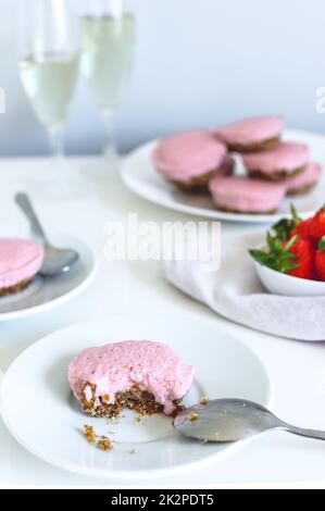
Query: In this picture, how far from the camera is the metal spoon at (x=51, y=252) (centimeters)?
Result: That's 81.2 cm.
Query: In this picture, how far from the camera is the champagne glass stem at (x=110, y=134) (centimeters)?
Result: That's 106.8 cm.
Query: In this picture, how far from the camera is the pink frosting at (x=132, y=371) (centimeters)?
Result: That's 65.9 cm.
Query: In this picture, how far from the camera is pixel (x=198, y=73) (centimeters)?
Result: That's 111.0 cm.
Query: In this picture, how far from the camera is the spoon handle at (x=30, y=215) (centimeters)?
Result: That's 85.9 cm.
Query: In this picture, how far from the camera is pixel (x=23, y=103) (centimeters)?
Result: That's 111.7 cm.
